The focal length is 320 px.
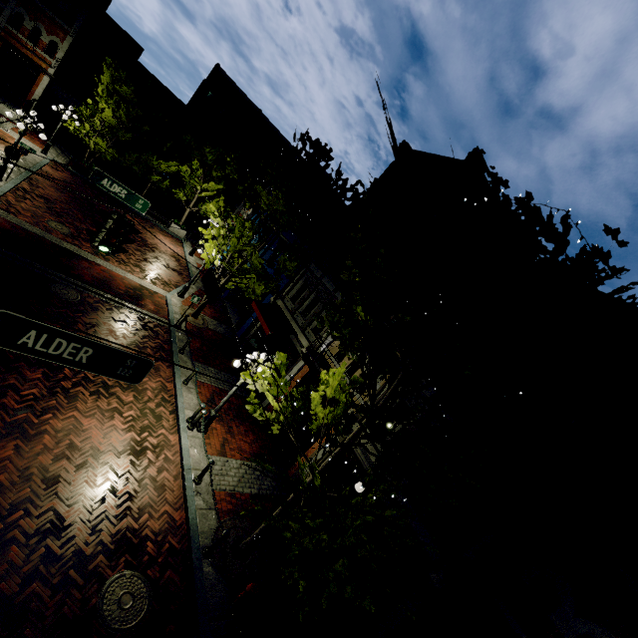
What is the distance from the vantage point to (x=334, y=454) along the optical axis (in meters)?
7.82

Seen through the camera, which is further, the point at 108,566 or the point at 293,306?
the point at 293,306

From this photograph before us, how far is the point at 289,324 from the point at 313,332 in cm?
147

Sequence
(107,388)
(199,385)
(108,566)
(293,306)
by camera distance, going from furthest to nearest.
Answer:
(293,306), (199,385), (107,388), (108,566)

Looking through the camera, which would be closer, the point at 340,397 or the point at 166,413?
the point at 340,397

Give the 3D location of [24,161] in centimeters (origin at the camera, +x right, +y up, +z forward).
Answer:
(-1700, 906, 1841)

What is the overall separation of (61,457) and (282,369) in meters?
5.72

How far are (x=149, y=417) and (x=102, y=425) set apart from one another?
4.91 feet

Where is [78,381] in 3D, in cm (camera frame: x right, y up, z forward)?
(-721, -187, 955)

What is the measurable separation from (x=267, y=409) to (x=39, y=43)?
30.3 m

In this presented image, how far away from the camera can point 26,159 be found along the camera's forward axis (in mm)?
18906

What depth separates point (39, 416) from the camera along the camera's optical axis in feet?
26.2

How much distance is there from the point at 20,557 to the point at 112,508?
69.9 inches

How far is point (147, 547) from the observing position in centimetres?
734

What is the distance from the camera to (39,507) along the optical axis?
6551 millimetres

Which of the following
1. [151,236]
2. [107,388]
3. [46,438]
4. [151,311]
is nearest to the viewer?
[46,438]

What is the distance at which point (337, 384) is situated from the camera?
30.4 feet

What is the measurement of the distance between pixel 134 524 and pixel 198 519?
5.38 feet

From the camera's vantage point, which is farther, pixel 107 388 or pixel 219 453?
pixel 219 453

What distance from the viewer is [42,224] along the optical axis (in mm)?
14852

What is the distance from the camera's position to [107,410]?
946 cm

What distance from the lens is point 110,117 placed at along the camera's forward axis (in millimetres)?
21672

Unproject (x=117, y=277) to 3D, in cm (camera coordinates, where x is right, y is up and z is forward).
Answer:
(-995, 204, 1573)
